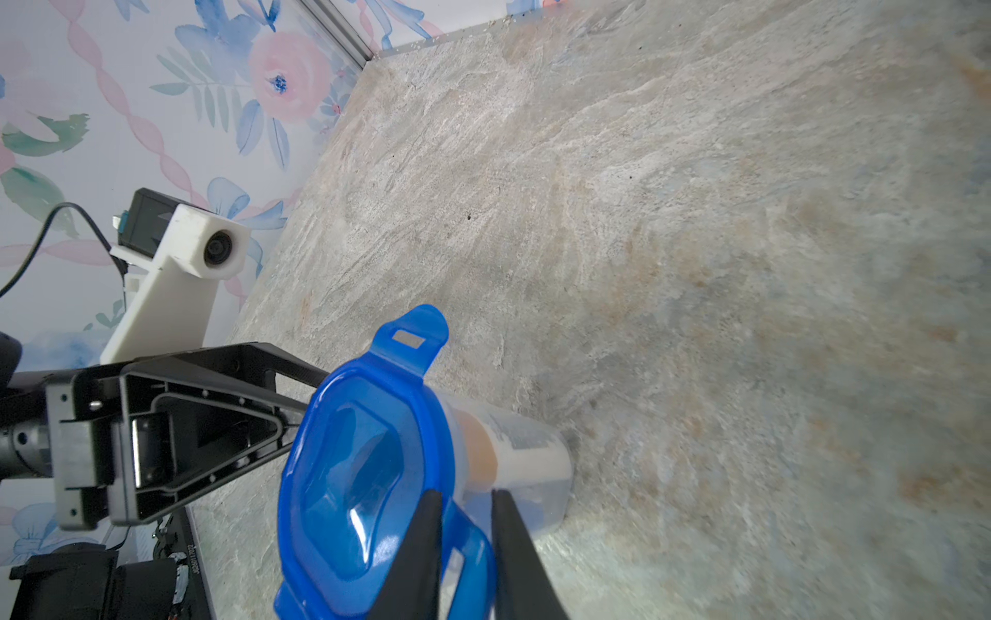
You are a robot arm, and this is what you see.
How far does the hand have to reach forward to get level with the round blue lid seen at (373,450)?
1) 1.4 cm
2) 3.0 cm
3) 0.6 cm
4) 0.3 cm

2

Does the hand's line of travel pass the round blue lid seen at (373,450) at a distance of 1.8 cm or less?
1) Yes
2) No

2

